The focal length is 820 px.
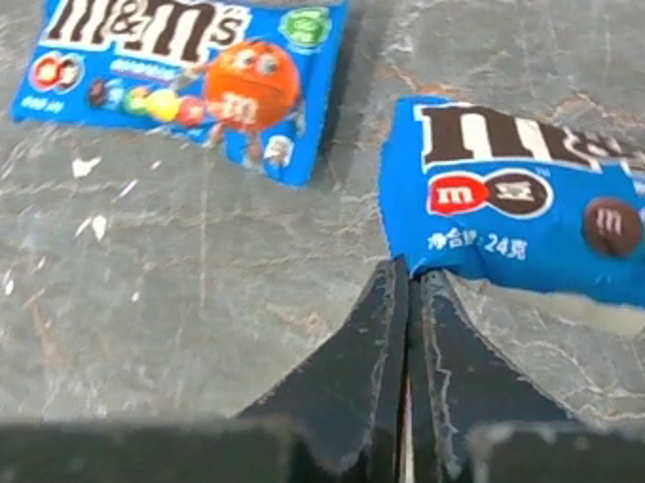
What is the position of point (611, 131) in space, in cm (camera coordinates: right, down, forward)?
(8.8, -3.3, 24.0)

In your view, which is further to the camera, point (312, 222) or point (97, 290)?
point (97, 290)

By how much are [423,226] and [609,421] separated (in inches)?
4.66

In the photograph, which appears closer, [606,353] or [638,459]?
[638,459]

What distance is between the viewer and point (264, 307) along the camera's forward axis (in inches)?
10.82

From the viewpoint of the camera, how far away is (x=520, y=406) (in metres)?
0.081

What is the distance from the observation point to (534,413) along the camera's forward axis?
78mm

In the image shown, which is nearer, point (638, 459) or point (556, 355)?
point (638, 459)

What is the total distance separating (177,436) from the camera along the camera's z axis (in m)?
0.035

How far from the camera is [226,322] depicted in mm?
279

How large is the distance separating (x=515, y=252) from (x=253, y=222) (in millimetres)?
153

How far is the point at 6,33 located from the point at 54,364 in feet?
0.452

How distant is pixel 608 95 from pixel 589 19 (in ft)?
0.087

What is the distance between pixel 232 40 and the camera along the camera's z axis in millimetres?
273

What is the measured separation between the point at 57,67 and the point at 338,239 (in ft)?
0.407

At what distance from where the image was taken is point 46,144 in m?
0.323

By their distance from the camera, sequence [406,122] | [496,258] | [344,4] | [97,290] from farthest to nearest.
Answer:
1. [97,290]
2. [344,4]
3. [406,122]
4. [496,258]

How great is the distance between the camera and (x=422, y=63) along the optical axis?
26.9 cm

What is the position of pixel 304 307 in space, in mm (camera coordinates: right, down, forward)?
(-5, 21, 269)

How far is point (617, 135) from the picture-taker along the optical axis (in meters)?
0.240

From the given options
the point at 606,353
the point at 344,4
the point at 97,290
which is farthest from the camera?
the point at 97,290

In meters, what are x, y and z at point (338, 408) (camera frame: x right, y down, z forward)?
(0.002, 0.016, 0.081)

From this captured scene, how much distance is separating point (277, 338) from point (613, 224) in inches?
5.73
